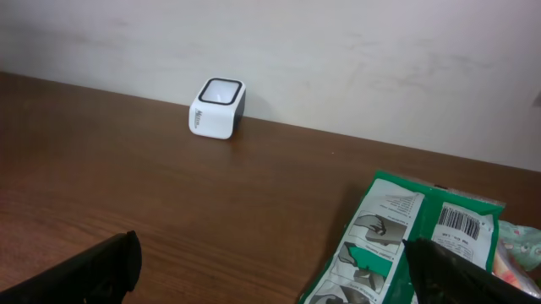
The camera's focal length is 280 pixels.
left or right of the jaws: the green packet
Right
left or right of the jaws: the barcode
Right
Give the along-axis distance from the fingertip plane to the green packet. Report lengths in cm.
About 18.5 centimeters
Would the hand remain short of the barcode following a 10 centimeters forward move along its axis? Write 1 for yes and 0 for no.
1
